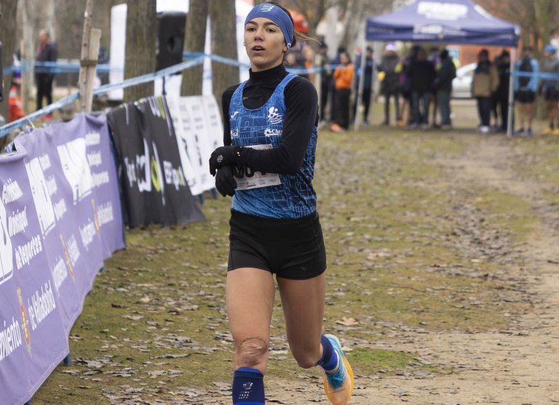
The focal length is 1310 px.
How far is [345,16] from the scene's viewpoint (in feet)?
202

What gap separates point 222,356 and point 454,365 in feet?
5.46

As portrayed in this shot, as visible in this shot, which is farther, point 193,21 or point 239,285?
point 193,21

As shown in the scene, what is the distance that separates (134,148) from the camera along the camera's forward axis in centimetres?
1360

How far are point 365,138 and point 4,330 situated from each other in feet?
82.7

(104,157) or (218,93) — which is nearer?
(104,157)

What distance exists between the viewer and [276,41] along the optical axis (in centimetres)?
598

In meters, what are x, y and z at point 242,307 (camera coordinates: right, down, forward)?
(-0.17, 0.47, 5.92)

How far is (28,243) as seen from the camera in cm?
778

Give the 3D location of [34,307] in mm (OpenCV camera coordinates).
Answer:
(-1433, 614, 7740)

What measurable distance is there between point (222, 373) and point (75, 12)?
55023mm

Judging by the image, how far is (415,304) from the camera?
464 inches

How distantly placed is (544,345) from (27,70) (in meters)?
31.8

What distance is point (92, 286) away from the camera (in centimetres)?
1114

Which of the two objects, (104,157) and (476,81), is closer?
(104,157)

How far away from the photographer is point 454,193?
20.5 metres

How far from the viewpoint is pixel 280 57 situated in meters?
6.13

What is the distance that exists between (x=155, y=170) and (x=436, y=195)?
6.81 m

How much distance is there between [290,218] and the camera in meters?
6.02

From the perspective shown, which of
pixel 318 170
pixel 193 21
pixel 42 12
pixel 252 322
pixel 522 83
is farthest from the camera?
pixel 42 12

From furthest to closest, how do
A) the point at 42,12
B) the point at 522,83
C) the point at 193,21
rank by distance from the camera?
the point at 42,12 → the point at 522,83 → the point at 193,21

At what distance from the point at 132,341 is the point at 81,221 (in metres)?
1.13

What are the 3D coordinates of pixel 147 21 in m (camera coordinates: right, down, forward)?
(-1.67, -2.29, 16.43)
